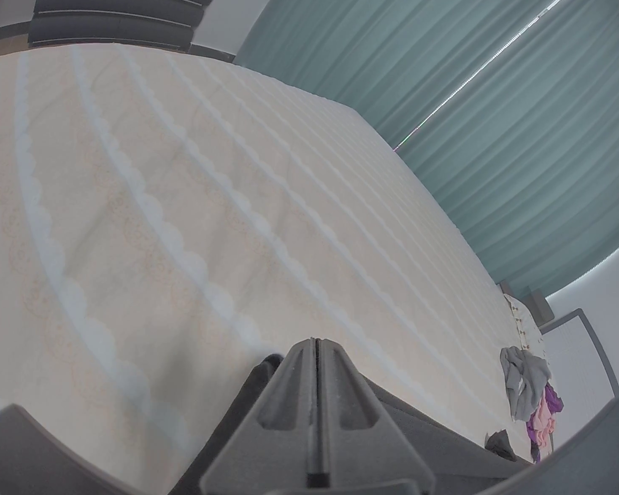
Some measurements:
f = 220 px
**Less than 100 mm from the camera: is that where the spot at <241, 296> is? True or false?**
false

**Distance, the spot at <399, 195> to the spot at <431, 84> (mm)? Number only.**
1102

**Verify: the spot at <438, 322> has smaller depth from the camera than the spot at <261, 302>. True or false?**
false

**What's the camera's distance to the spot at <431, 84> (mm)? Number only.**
1050

